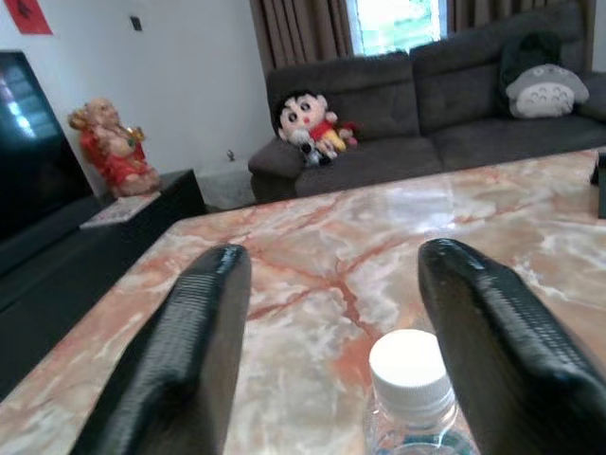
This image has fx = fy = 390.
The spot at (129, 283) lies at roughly 22.1 inches from the camera.
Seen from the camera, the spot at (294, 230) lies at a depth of 23.4 inches.
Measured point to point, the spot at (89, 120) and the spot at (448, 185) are 58.9 inches apart.
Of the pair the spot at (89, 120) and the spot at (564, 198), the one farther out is the spot at (89, 120).
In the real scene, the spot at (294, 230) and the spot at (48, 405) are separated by 14.3 inches, point to point.
